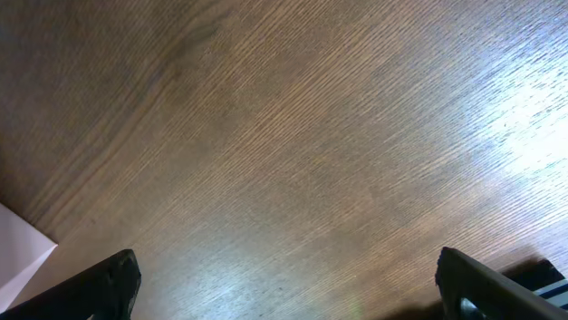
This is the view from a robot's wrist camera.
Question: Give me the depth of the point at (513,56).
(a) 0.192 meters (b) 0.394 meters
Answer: (a) 0.192 meters

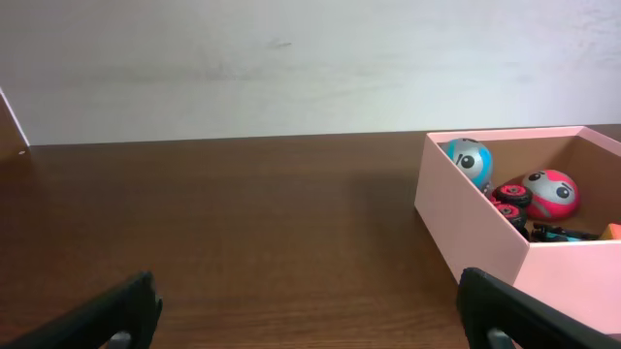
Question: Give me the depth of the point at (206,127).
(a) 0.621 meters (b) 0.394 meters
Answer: (a) 0.621 meters

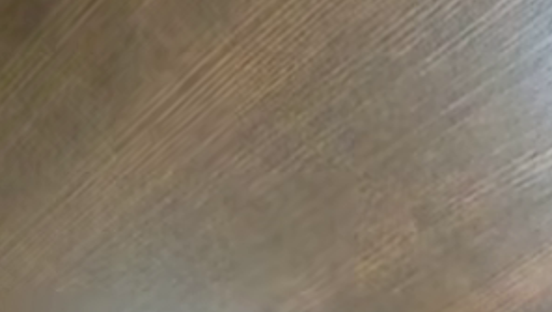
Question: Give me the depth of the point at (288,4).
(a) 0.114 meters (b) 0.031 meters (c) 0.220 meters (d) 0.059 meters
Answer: (c) 0.220 meters

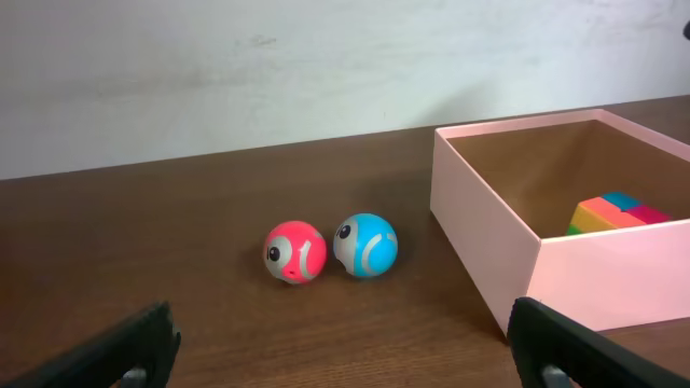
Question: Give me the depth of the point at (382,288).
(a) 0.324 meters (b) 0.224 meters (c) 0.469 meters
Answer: (a) 0.324 meters

